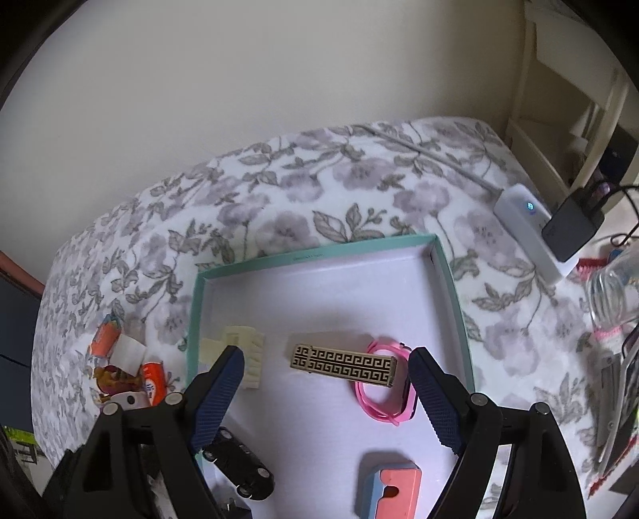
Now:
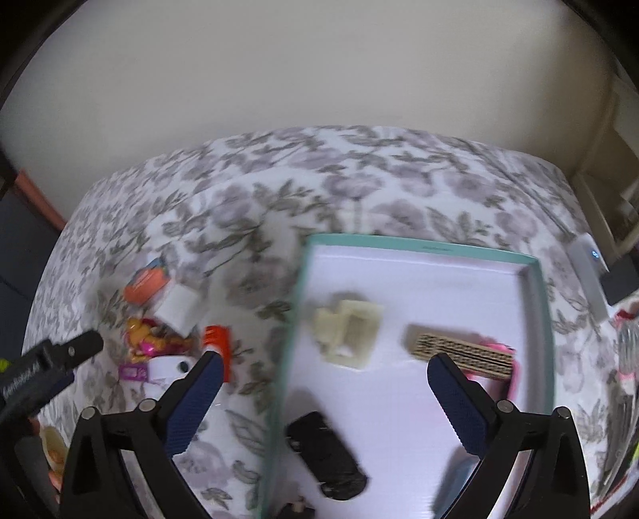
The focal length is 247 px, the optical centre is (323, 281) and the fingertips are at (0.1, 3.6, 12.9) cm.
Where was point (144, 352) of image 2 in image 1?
[109, 394]
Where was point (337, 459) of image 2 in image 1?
[241, 464]
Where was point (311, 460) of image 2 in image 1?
[222, 467]
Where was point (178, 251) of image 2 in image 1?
[122, 305]
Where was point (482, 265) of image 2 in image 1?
[370, 258]
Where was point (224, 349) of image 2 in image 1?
[157, 381]
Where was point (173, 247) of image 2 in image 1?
[118, 302]
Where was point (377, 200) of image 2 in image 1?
[263, 219]
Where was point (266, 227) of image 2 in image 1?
[177, 270]
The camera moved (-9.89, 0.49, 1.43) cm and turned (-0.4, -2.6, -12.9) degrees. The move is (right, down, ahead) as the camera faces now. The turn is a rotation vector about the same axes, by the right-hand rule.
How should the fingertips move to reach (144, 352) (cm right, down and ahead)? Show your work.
Match in image 1: (109, 394)
Lens distortion: too large to triangulate
Estimated depth ~ 18.3 cm
Right of the camera ~ -17.2 cm
Down from the camera ~ 6.9 cm
Offset = (right, down, depth) - fingertips = (-17.2, 6.9, 18.3) - (0.1, 3.6, 12.9) = (-17.3, 3.3, 5.4) cm
Between the fingers? no
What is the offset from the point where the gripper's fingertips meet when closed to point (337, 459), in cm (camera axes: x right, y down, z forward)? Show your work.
Match in image 1: (241, 464)
Lens distortion: too large to triangulate
Estimated depth ~ 13.5 cm
Right of the camera ~ 0.9 cm
Down from the camera ~ 12.1 cm
Offset = (right, down, depth) - fingertips = (0.9, 12.1, 13.5) - (0.1, 3.6, 12.9) = (0.8, 8.5, 0.6) cm
Between the fingers? no
